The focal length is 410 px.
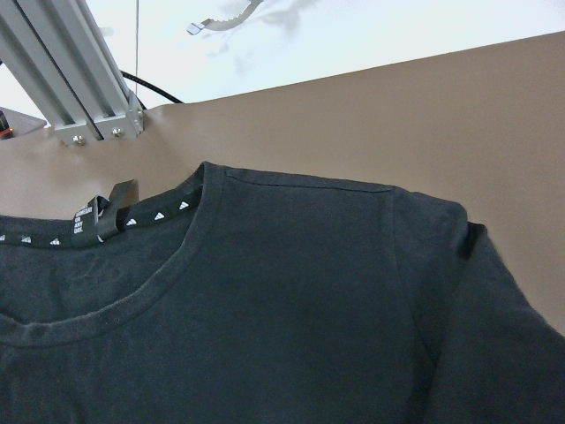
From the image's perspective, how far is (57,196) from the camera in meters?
0.34

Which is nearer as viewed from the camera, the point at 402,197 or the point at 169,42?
the point at 402,197

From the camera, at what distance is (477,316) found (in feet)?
0.81

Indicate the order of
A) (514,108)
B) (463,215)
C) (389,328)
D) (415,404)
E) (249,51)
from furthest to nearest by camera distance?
(249,51), (514,108), (463,215), (389,328), (415,404)

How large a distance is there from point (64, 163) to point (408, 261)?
29.6 centimetres

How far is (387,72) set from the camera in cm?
37.3

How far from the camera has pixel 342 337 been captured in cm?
24.9

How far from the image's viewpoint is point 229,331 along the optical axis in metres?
0.25

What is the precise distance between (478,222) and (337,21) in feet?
1.23

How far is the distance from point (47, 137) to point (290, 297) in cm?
27.6

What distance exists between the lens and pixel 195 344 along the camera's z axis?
0.814 feet

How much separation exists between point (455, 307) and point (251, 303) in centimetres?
12.8

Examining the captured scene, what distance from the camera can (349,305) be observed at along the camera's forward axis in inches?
10.31

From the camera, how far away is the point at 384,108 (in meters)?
0.35

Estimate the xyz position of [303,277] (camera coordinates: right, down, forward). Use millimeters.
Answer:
(13, 45, 274)

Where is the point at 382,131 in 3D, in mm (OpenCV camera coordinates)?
(83, -66, 341)

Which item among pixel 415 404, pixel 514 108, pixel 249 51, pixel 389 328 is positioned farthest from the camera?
pixel 249 51

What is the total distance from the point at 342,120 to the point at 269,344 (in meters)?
0.20

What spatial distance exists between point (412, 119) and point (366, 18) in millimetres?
272

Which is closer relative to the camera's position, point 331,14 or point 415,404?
point 415,404

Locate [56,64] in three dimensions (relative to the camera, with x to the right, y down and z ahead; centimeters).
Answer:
(-16.6, -10.7, 29.6)

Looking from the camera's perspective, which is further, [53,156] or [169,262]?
[53,156]

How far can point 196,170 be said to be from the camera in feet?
1.06
